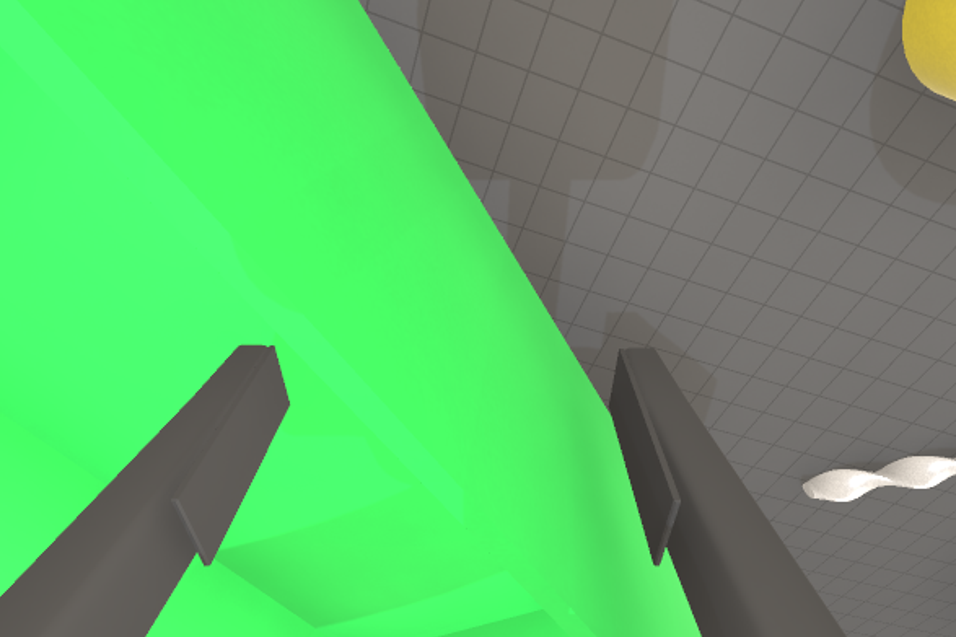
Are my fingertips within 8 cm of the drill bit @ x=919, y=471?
no
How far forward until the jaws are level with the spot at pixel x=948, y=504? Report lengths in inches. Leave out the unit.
0.7
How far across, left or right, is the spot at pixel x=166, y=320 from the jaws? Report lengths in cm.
8.3 to the left
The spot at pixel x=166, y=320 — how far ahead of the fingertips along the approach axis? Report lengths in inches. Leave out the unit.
0.8
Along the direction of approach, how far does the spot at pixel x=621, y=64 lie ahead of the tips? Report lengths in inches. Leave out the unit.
0.9
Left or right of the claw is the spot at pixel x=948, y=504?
right
